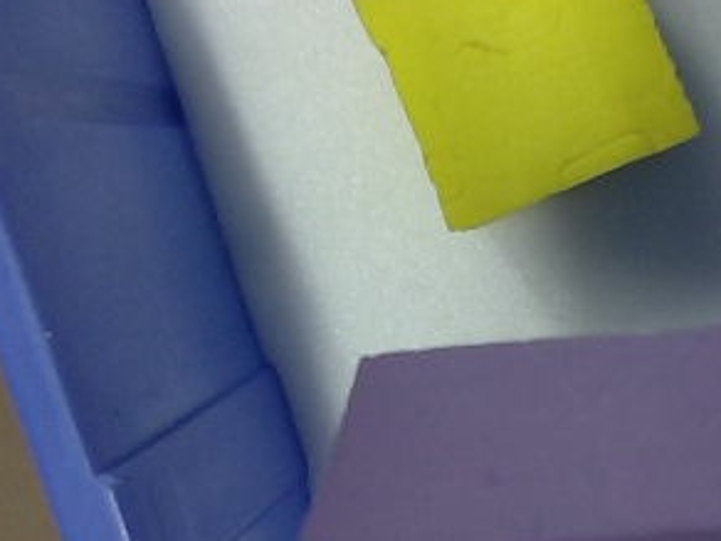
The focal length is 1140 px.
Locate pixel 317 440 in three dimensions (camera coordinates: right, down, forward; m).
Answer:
(-0.012, 0.049, 0.335)

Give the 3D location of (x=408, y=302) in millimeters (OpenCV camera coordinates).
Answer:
(14, 9, 325)

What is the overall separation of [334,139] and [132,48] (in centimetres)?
5.9

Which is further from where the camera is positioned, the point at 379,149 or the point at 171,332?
the point at 379,149

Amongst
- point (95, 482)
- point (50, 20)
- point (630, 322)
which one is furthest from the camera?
point (630, 322)

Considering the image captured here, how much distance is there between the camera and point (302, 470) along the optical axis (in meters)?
0.334

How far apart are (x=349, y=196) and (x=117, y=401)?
99 millimetres

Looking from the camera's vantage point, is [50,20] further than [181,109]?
No

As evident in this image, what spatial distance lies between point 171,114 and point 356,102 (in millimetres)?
51

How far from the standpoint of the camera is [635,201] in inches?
12.19

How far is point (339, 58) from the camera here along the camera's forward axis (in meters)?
0.321

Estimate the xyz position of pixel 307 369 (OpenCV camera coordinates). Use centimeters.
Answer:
(-1.5, 2.8, 33.3)

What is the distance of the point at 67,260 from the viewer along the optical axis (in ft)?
0.822

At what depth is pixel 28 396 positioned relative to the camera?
23.5cm

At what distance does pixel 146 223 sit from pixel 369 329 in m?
0.072

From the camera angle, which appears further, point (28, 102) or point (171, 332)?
point (171, 332)

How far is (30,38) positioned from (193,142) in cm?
7.5

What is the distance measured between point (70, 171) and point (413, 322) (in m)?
0.107

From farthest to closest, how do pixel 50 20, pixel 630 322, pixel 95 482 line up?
1. pixel 630 322
2. pixel 50 20
3. pixel 95 482

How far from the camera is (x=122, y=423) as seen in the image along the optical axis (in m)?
0.252

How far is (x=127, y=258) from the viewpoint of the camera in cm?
27.7

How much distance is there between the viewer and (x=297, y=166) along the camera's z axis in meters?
0.327

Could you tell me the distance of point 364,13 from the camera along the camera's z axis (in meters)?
0.257
